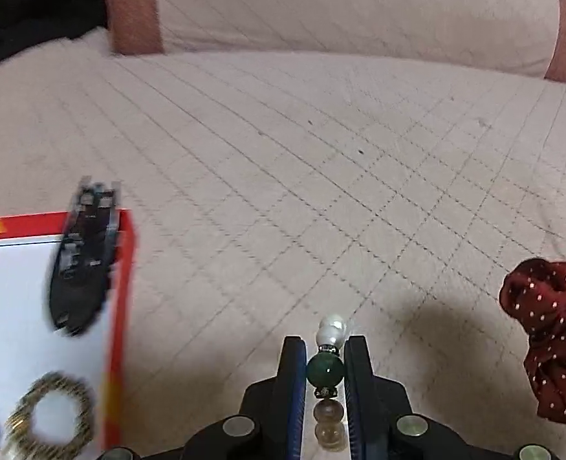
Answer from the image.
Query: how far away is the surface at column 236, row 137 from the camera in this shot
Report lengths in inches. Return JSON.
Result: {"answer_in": 14.6}
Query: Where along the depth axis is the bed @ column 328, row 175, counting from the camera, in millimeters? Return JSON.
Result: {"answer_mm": 340}
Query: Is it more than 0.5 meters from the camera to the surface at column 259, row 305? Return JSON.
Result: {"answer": false}
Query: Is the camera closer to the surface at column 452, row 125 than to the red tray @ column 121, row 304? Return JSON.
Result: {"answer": false}
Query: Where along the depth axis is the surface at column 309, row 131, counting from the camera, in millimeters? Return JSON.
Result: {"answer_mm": 377}
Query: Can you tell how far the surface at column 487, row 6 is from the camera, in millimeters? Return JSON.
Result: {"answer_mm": 467}
